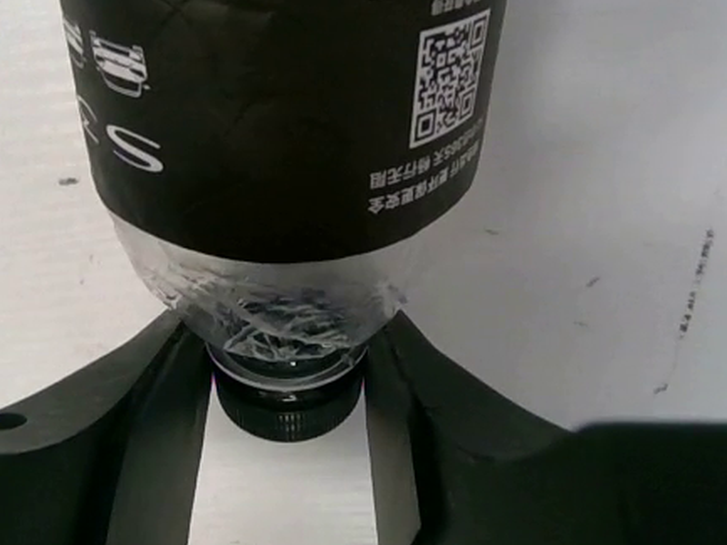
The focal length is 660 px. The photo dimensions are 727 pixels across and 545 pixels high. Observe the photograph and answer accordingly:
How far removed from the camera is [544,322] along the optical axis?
0.158 metres

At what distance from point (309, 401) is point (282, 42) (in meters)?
0.071

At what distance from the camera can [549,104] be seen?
5.18 inches

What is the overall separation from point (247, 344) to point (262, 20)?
0.177ft

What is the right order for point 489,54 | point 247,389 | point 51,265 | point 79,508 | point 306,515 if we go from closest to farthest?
point 79,508 → point 489,54 → point 247,389 → point 51,265 → point 306,515

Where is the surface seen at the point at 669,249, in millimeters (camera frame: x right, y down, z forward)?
(66, -5, 147)

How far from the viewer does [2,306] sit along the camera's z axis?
16.1cm

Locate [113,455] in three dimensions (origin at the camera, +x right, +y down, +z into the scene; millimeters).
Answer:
(-28, 21, 74)

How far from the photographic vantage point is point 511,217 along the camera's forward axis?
5.69 inches

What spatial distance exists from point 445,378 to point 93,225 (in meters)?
0.095

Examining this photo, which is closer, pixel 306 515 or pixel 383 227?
pixel 383 227

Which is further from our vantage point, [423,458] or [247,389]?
[247,389]

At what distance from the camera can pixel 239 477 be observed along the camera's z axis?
189mm

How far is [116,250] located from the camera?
15.2 centimetres

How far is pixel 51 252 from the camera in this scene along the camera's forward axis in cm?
15.2

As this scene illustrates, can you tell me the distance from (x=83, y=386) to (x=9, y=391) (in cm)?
10.8

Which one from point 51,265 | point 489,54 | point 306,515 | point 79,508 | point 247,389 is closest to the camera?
point 79,508

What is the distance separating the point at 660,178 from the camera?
13.9 centimetres

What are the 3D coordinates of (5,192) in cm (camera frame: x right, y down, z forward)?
(-8.2, -1.9, 14.5)

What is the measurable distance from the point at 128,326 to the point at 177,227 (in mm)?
86

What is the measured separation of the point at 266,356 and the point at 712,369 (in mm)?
114

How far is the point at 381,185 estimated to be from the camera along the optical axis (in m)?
0.084
